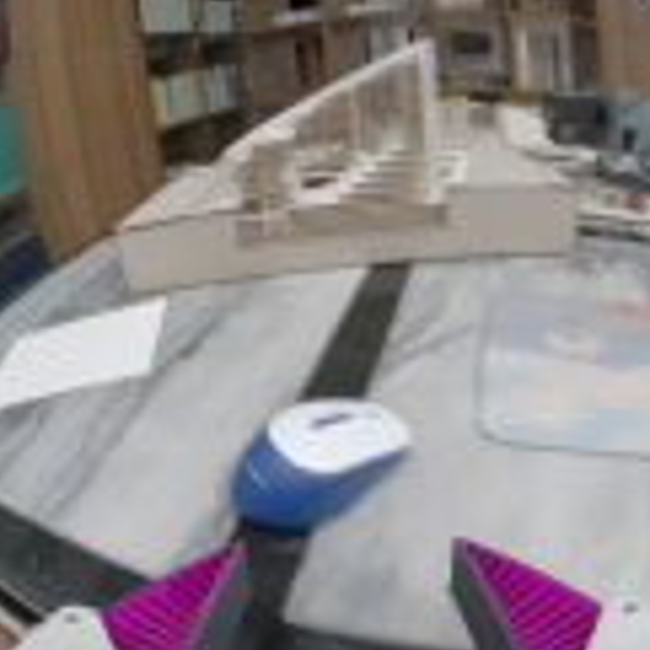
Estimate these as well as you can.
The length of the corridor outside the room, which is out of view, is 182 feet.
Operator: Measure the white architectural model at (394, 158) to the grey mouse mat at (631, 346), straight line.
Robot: ~30.8 centimetres
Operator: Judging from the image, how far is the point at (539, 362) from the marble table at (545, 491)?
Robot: ~13.2 centimetres
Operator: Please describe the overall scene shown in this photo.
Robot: A gripper with magenta pads is positioned before a marble-patterned table that holds a blue and white computer mouse, a sheet of white paper, a mouse mat and a pale architectural model. Wooden shelving and further cluttered surfaces are visible in the background.
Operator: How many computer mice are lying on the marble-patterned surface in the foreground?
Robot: There is one computer mouse on the surface.
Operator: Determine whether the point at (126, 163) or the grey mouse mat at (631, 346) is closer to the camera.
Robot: the grey mouse mat at (631, 346)
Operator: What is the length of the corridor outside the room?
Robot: 182 feet
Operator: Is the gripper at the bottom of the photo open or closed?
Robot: Open
